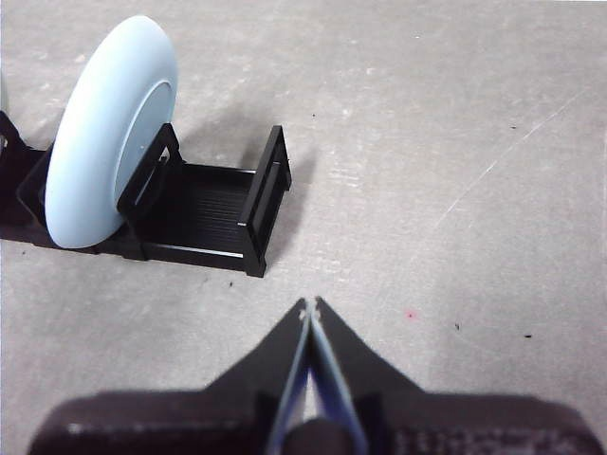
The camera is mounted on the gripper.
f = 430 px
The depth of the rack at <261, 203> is 0.375 meters.
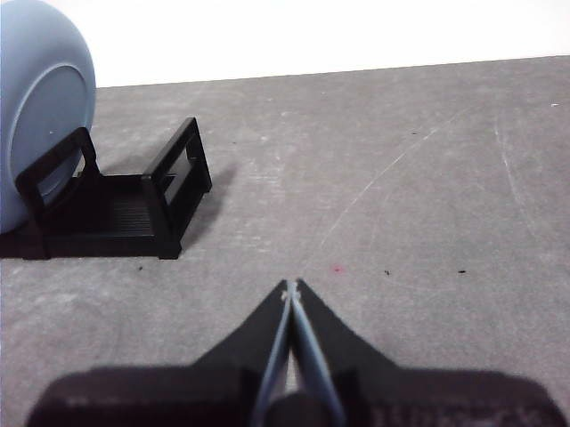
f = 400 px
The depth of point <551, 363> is 0.228 meters.
